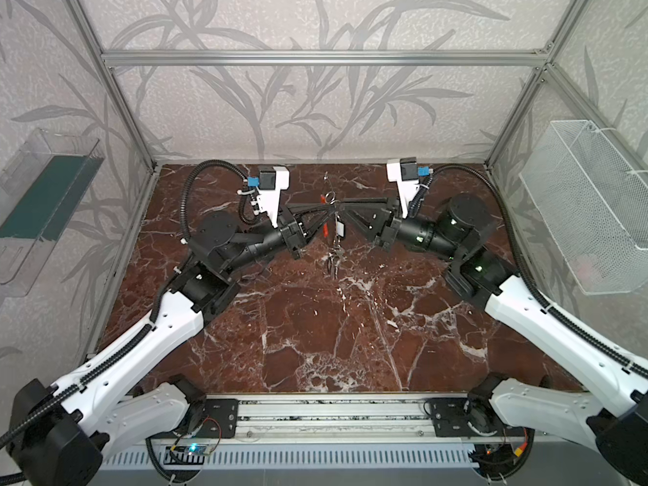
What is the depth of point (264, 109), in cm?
113.1
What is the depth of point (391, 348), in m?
0.847
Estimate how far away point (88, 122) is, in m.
0.950
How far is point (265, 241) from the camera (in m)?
0.568
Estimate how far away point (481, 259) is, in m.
0.552
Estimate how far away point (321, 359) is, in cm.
83.0
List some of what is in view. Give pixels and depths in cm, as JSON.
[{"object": "metal keyring plate red handle", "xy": [331, 201], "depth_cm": 61.2}, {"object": "white wire mesh basket", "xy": [615, 235], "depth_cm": 64.1}]
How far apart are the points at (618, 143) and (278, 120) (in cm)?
86.0
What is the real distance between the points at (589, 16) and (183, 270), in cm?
107.0
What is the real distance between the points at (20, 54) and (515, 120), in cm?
129.1
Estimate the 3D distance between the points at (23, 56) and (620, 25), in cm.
126.6
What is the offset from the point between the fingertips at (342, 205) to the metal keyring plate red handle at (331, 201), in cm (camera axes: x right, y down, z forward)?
-2.0, -0.8, -1.2
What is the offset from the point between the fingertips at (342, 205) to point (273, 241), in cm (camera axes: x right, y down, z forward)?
-11.5, 5.4, -5.3
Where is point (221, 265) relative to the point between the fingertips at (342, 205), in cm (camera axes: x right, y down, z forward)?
-18.7, 8.5, -9.8
